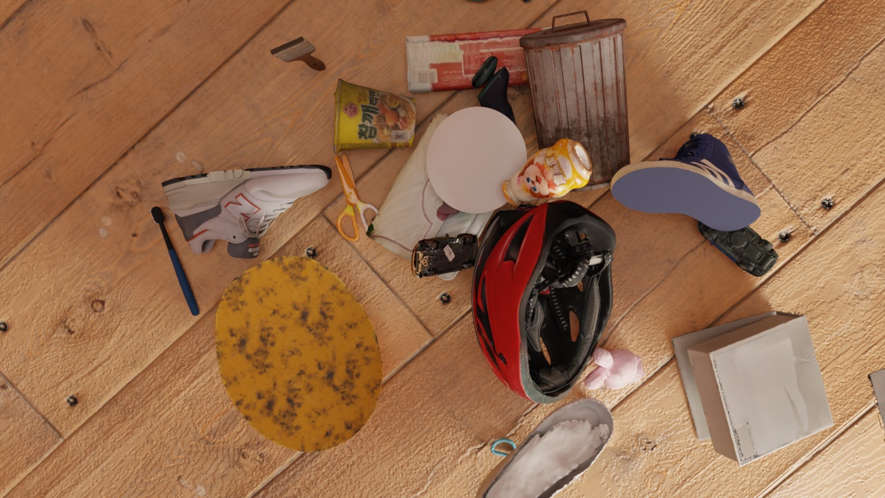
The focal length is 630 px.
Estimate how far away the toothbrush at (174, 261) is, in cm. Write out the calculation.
Edges: (154, 206), (197, 315)
True size across the line of sight ≈ 16.9 cm
Size in the image = √((197 − 154)² + (315 − 206)²) = 117 px
Depth = focal length × true size ÷ size in the image = 630 × 16.9 ÷ 117 = 91.0 cm
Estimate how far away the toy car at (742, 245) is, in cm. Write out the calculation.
Edges: (699, 221), (765, 274)
True size across the line of sight ≈ 12.0 cm
Size in the image = √((765 − 699)² + (274 − 221)²) = 85 px
Depth = focal length × true size ÷ size in the image = 630 × 12.0 ÷ 85 = 88.9 cm
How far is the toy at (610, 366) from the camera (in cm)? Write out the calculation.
Edges: (587, 376), (643, 376)
True size across the line of sight ≈ 8.0 cm
Size in the image = 643 − 587 = 56 px
Depth = focal length × true size ÷ size in the image = 630 × 8.0 ÷ 56 = 90.0 cm
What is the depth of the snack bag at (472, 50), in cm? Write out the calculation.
Edges: (405, 39), (545, 28)
True size across the line of sight ≈ 19.5 cm
Size in the image = √((545 − 405)² + (39 − 28)²) = 140 px
Depth = focal length × true size ÷ size in the image = 630 × 19.5 ÷ 140 = 87.8 cm
